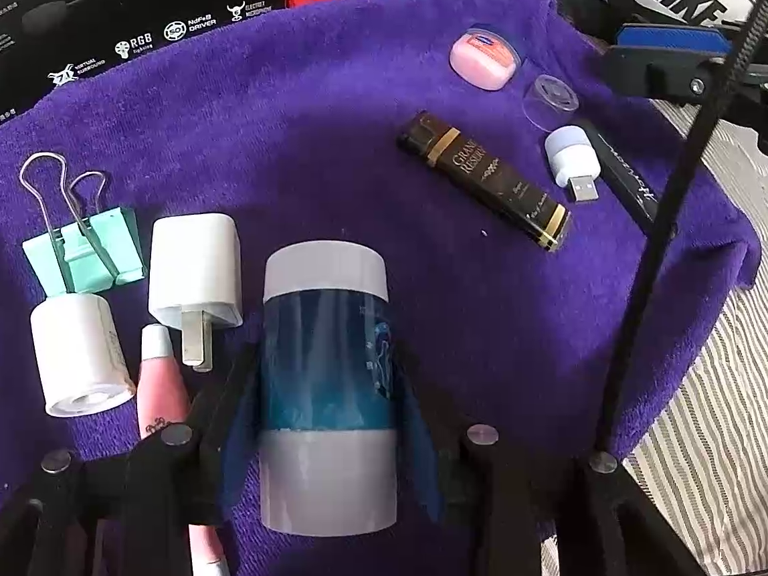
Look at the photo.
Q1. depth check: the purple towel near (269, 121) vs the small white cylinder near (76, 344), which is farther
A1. purple towel

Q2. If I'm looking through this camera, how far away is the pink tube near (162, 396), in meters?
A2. 0.108

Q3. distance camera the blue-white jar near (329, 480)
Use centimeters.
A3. 8.2

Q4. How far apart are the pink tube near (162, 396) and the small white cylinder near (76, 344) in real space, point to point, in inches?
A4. 1.2

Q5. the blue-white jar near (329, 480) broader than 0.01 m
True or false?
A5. true

